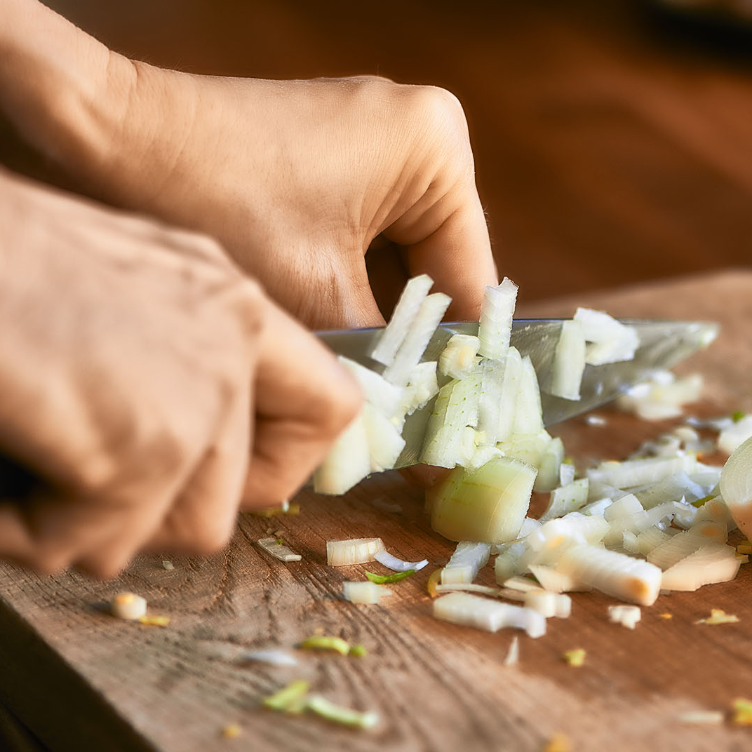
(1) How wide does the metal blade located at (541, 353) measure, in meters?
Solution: 0.038 m wide.
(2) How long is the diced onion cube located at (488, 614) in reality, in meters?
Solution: 0.034 m, roughly.
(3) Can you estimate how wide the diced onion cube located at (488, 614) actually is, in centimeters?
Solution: The diced onion cube located at (488, 614): about 0.9 cm.
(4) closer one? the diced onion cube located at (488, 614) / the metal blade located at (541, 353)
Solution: The diced onion cube is the nearer one.
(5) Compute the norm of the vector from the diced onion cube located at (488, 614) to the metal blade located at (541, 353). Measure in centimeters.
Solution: roughly 11.9 cm
